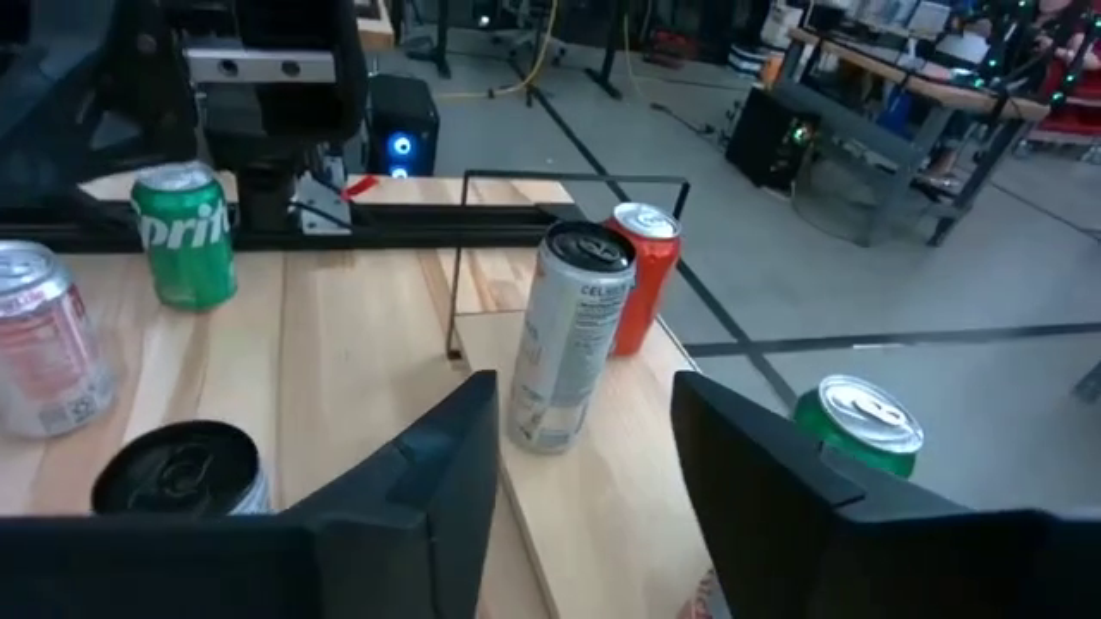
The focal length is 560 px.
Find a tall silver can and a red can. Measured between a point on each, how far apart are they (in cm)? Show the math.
Tall silver can: pixel (582, 282), depth ≈ 30.8 cm
Red can: pixel (644, 222), depth ≈ 43.5 cm
Gap across the image ≈ 7.6 cm
Depth gap = 43.5 − 30.8 = 12.7 cm
Distance = √(gap across the image² + depth gap²) = √(7.6² + 12.7²) = 14.8 cm
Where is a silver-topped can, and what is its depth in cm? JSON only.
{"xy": [55, 370], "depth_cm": 35.4}
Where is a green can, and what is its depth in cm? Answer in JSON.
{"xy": [178, 196], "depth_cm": 43.9}
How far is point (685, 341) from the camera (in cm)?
202.0
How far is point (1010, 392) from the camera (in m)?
2.14
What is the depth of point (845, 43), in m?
2.86
